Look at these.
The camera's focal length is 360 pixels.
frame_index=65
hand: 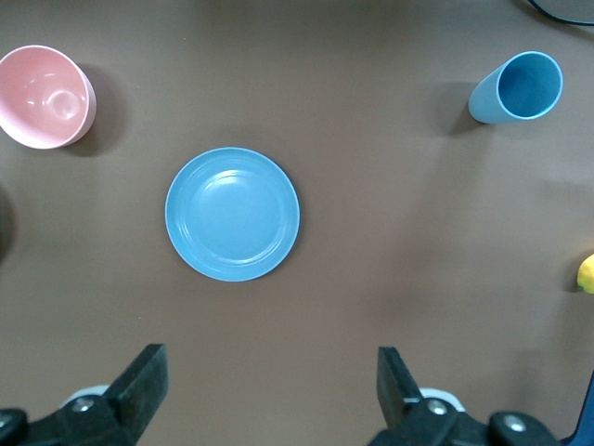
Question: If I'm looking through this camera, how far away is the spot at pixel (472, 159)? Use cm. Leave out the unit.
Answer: 53.7

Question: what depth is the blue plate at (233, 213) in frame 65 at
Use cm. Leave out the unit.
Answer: 54.9

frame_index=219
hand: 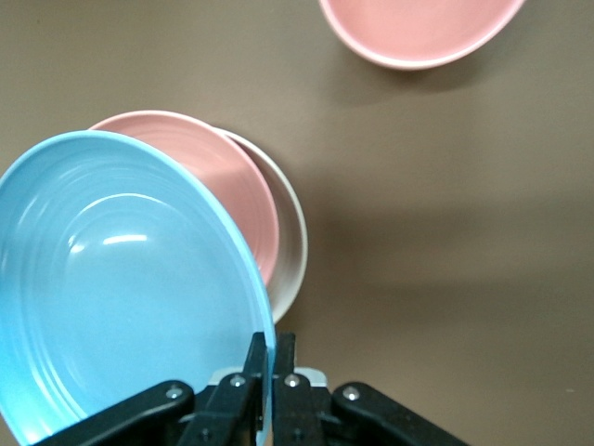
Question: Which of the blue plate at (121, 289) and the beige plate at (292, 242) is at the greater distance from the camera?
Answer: beige plate

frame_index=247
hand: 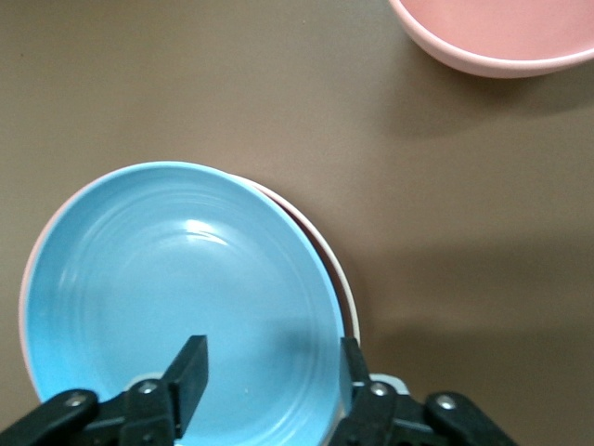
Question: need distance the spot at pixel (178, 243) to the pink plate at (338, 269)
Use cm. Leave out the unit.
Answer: 10.0

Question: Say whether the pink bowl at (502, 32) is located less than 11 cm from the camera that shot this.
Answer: No

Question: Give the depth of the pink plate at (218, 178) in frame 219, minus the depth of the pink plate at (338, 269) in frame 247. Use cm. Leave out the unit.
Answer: 9.7

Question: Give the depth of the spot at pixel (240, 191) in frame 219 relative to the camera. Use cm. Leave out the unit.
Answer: 30.1

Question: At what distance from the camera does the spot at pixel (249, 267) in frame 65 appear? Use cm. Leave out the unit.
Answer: 55.4

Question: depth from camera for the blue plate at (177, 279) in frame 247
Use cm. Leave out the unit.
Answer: 22.7

